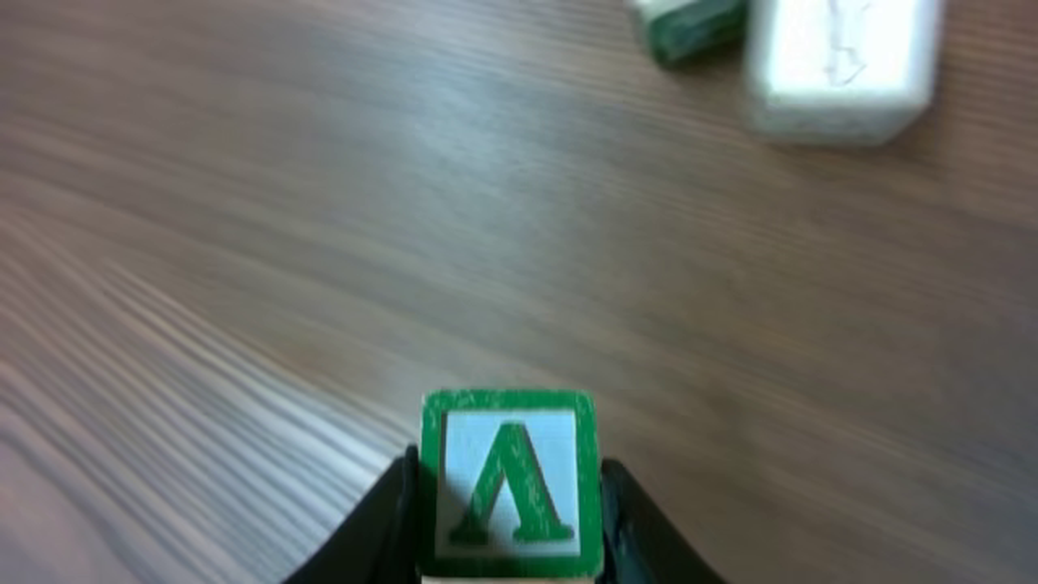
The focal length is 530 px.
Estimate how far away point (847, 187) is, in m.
0.137
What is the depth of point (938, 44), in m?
0.130
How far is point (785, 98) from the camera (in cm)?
11.5
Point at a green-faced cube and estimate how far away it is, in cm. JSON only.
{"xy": [510, 440], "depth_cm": 8.5}
